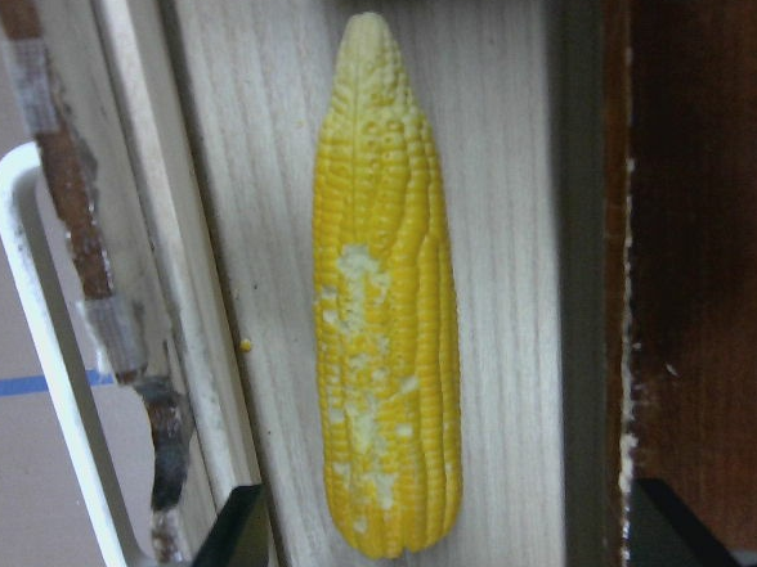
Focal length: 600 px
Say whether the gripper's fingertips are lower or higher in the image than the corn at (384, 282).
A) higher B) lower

B

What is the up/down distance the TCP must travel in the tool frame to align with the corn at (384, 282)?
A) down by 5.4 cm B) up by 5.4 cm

B

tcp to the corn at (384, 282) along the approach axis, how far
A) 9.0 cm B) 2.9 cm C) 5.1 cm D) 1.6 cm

B

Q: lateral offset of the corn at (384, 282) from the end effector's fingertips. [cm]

Left by 1.7 cm

